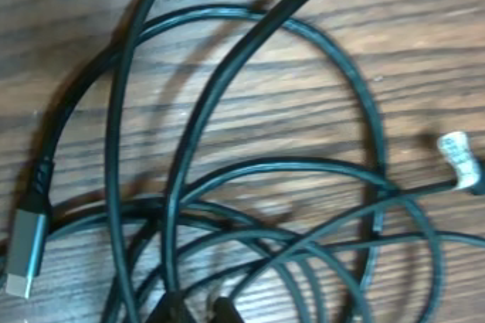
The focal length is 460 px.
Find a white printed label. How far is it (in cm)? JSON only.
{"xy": [454, 140], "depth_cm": 15.8}
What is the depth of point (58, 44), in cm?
13.7
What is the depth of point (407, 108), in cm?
16.6
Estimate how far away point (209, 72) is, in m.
0.148
